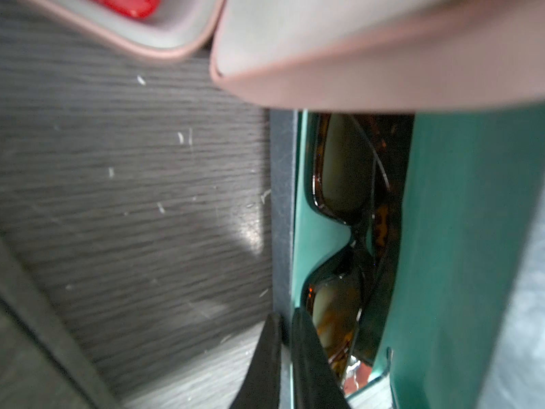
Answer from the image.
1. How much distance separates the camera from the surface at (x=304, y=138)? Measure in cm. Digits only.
7.7
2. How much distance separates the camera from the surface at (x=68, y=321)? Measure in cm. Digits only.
7.0
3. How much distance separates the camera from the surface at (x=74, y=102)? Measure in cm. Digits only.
5.7
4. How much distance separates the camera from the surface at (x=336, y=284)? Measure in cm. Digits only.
9.9
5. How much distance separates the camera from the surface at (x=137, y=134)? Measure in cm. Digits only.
6.3
